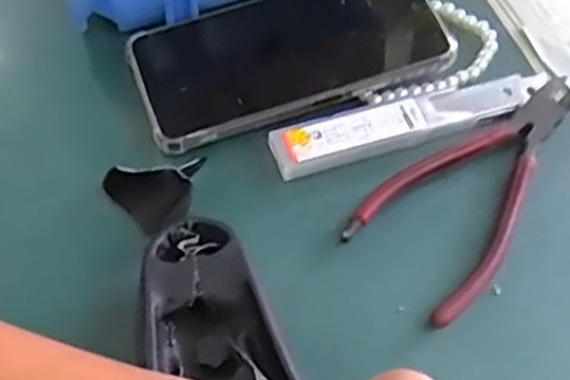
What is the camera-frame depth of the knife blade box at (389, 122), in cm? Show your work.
Edges: (271, 152), (545, 82)
Actual size parallel to the image plane ≈ 14.7 cm
Size in pixels = √((545 − 271)² + (152 − 82)²) = 283 px
Focal length ≈ 740 px
Distance = focal length × actual size / size in pixels = 740 × 14.7 / 283 = 38.4 cm
